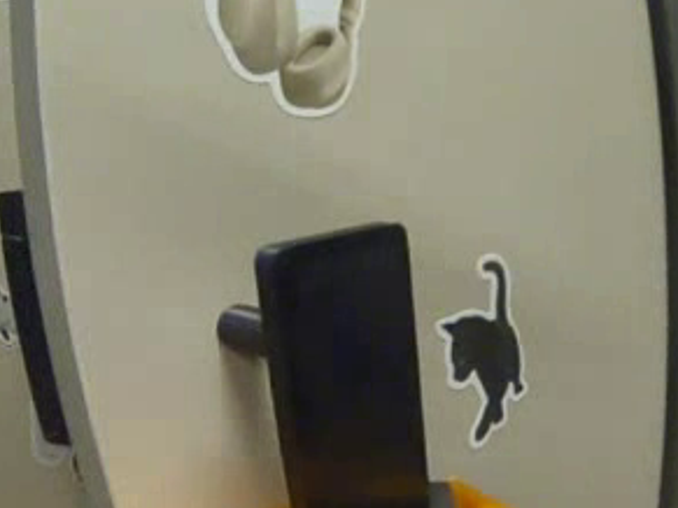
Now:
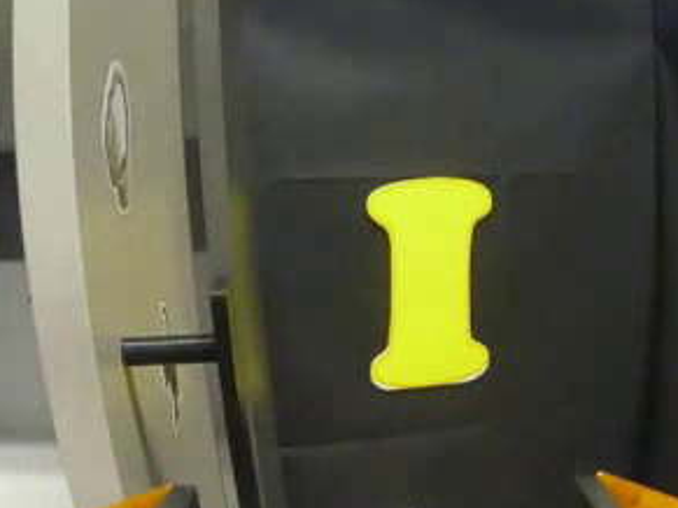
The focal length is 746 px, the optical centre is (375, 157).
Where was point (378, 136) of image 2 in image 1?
out of view
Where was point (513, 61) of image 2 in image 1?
out of view
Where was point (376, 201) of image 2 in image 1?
out of view
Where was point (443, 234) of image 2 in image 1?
out of view
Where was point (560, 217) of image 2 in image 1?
out of view
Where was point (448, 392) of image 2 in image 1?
out of view
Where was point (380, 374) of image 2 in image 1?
out of view
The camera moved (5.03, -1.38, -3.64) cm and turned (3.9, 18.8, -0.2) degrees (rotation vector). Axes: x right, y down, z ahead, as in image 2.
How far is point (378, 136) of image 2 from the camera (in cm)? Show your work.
In image 1: out of view, so can't triangulate
Estimated depth ≈ 38.8 cm
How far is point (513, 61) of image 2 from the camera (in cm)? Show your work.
In image 1: out of view, so can't triangulate
Estimated depth ≈ 40.5 cm
